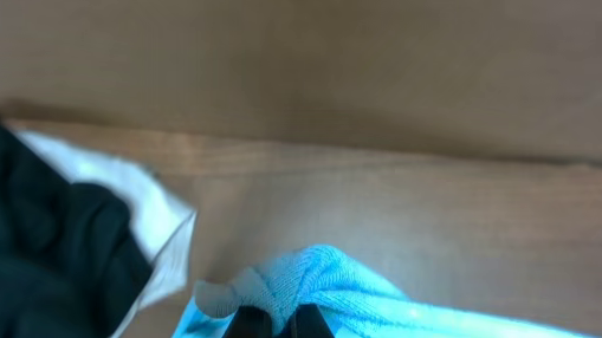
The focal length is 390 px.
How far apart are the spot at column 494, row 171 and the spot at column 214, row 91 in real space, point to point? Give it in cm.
29.4 cm
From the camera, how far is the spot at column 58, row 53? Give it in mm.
249 mm
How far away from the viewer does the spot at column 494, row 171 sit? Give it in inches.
15.8 in
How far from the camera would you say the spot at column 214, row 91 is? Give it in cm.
29.0 cm
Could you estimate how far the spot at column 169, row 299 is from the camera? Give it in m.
0.337 m
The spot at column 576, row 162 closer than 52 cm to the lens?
yes
